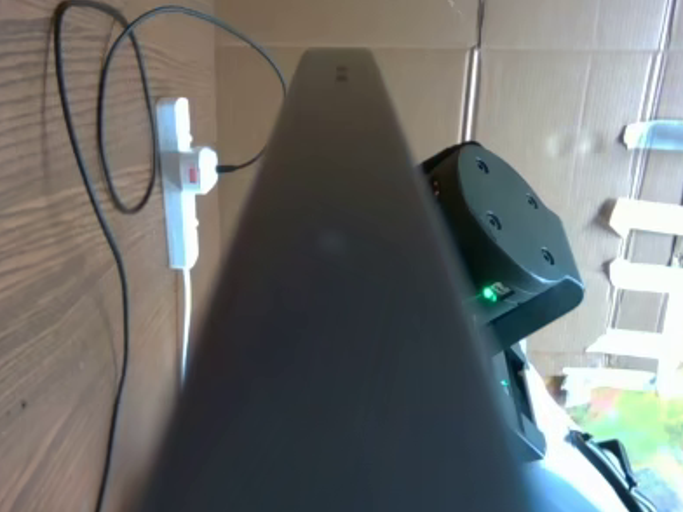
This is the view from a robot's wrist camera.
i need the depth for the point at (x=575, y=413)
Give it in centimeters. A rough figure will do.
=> About 116 cm.
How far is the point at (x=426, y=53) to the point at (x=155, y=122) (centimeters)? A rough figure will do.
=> About 53 cm.
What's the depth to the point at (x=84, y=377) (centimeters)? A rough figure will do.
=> About 44 cm.
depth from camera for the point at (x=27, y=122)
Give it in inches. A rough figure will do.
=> About 14 in.
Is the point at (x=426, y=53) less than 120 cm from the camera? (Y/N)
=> Y.
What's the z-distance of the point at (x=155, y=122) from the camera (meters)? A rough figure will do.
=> About 0.62 m.
